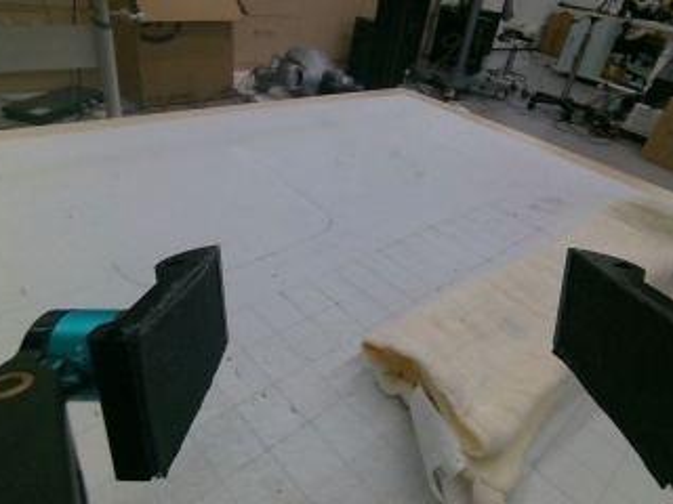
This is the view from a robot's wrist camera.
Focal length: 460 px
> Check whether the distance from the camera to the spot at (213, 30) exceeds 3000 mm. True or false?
false
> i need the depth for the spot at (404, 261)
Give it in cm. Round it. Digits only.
29
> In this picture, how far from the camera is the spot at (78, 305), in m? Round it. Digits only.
0.22
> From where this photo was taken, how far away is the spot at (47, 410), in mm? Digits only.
57
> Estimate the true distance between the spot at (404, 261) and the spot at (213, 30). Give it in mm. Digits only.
2347
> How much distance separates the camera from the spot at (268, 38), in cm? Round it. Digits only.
281
